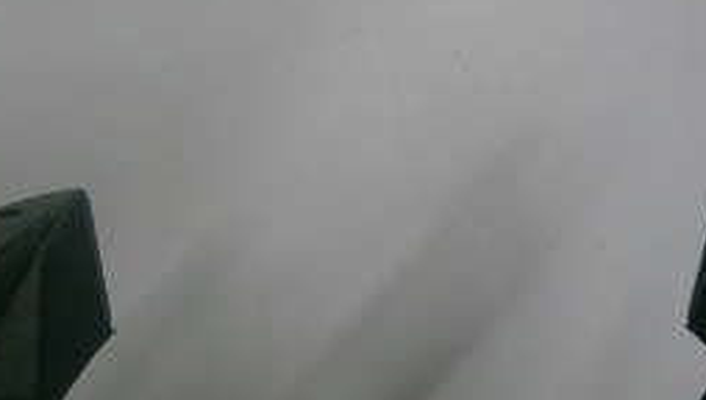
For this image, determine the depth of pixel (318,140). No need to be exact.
18 centimeters
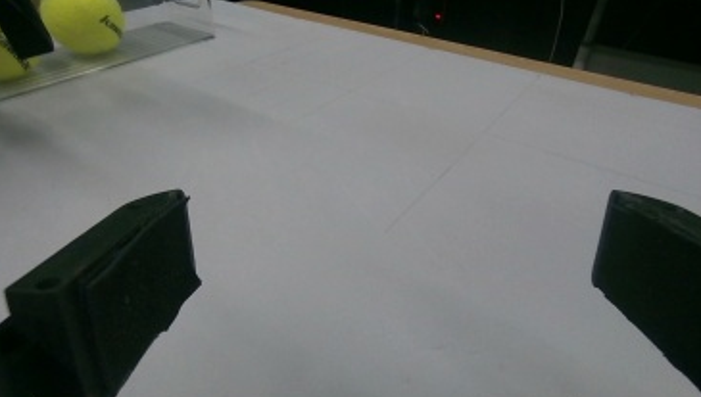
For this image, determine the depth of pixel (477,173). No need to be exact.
26 centimeters
